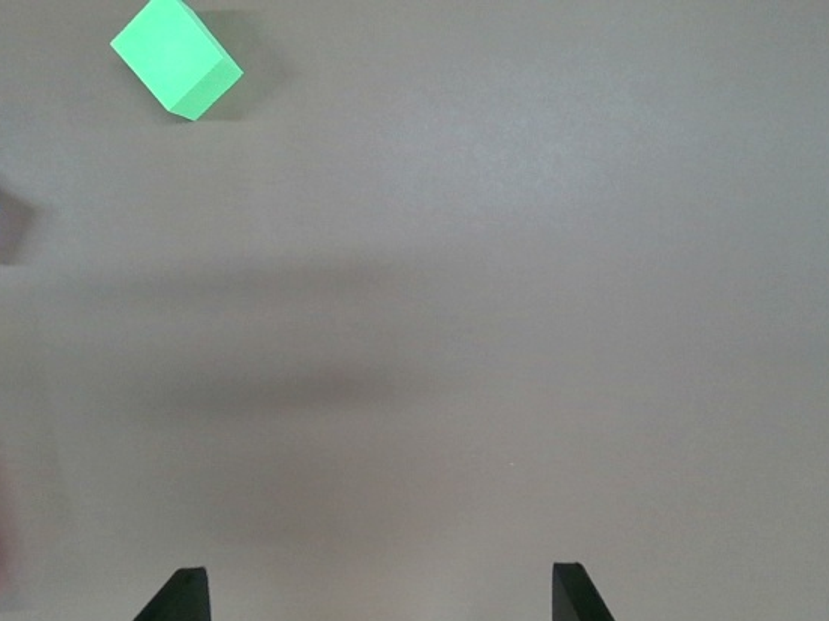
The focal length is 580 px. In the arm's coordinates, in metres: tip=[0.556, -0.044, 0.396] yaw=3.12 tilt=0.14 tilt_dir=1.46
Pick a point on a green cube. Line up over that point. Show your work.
Green cube: pixel (167, 45)
Where the gripper would land: (409, 320)
Gap right in the picture ~ -0.178 m
Gap up in the picture ~ 0.223 m
Picture right, in the arm's axes = (cos(yaw), sin(yaw)) = (cos(3.12), sin(3.12)) = (-1.000, 0.022)
Picture up, in the arm's axes = (-sin(yaw), cos(yaw)) = (-0.022, -1.000)
Move = gap right * picture right + gap up * picture up = -0.178 * (-1.000, 0.022) + 0.223 * (-0.022, -1.000) = (0.173, -0.227) m
Target = tip + move = (0.556, -0.044) + (0.173, -0.227) = (0.729, -0.271) m
Length of the move = sqrt(0.173**2 + (-0.227)**2) = 0.285 m
Lined up already (within 0.02 m)? 0.285 >= 0.02, so no
